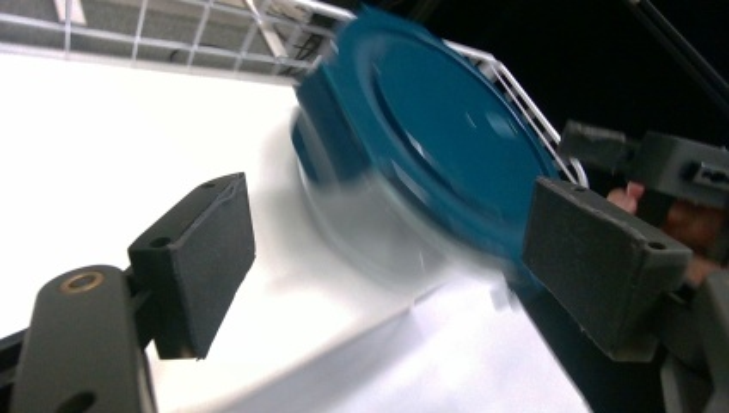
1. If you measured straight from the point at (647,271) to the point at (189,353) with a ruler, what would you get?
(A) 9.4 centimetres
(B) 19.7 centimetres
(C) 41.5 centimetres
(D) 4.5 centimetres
(A) 9.4 centimetres
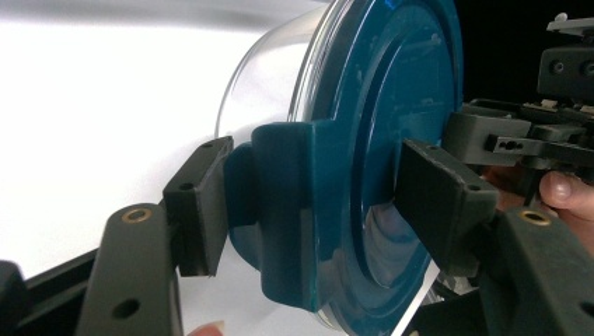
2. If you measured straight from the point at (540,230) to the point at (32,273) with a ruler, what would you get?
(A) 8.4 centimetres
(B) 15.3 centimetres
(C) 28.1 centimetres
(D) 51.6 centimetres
(B) 15.3 centimetres
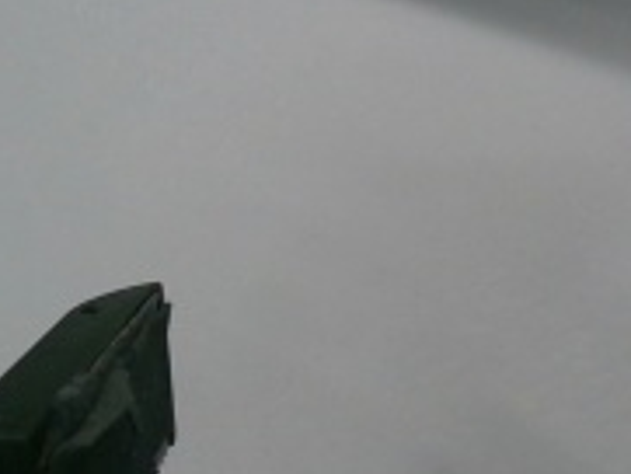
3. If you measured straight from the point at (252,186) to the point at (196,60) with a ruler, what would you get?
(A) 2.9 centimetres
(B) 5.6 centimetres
(B) 5.6 centimetres
